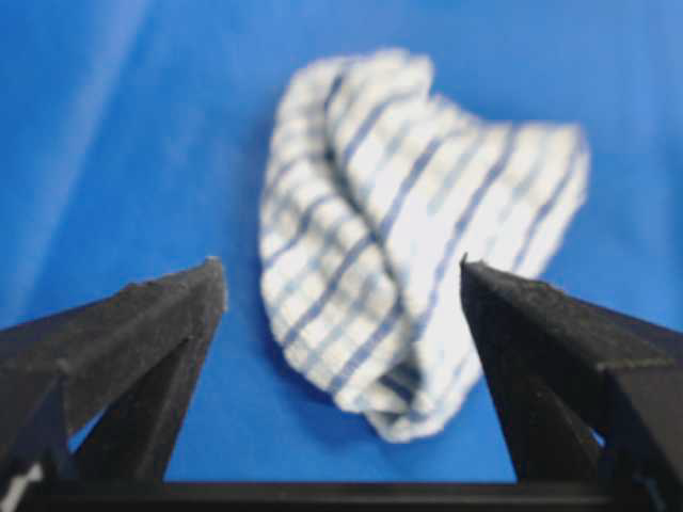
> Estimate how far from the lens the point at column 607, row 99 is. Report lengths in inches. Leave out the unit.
13.8
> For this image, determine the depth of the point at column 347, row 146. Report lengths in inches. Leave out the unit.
10.2
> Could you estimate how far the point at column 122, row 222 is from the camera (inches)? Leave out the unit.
12.0
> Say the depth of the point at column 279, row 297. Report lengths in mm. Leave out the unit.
255
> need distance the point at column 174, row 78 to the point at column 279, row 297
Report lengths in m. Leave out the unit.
0.153
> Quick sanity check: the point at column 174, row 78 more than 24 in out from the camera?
no
